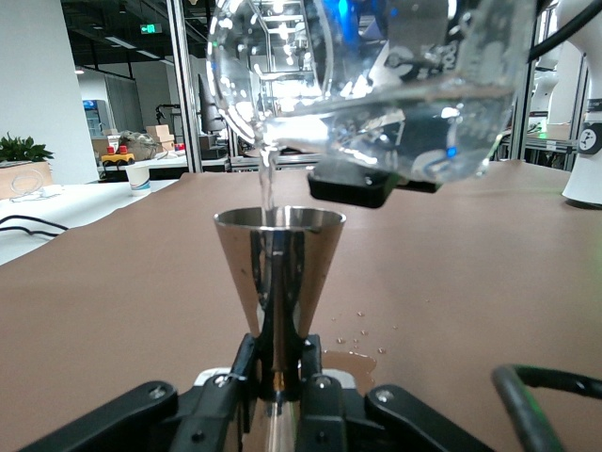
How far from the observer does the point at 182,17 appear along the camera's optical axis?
3.944 ft

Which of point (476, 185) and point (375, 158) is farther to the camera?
point (476, 185)

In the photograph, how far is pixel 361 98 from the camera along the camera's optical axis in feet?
0.378

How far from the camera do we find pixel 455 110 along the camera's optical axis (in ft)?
0.368

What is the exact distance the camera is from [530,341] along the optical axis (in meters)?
0.291

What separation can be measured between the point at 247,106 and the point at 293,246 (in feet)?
0.158

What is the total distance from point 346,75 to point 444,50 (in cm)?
3.0

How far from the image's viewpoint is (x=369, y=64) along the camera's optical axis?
114 millimetres

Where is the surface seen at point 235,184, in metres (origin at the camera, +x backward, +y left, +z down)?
(-1.104, 0.206, -0.139)

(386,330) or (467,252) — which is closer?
(386,330)

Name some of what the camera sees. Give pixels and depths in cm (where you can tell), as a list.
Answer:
- clear glass cup (377, 85)
- conical steel jigger (277, 272): 11.3 cm

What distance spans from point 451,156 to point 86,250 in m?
0.601

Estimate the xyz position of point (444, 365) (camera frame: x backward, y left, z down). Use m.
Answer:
(-0.269, -0.104, 0.101)

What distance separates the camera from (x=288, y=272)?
4.44 inches

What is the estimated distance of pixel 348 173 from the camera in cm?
18.1

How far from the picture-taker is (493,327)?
0.312m

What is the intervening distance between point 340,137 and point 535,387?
0.760 ft

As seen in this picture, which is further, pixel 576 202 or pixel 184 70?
pixel 184 70
